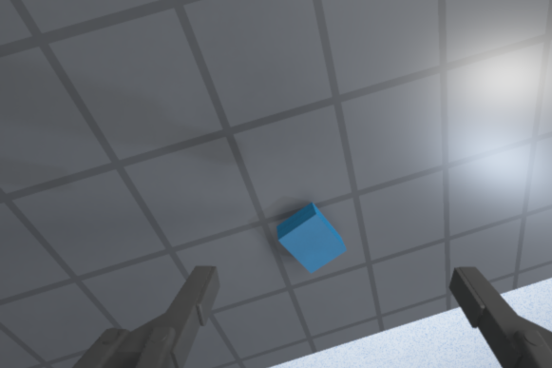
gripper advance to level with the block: 2 in
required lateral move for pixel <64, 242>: left
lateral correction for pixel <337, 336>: right
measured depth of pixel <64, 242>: 6 in
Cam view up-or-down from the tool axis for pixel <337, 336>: down
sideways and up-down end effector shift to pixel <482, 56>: 3 in right, 3 in up
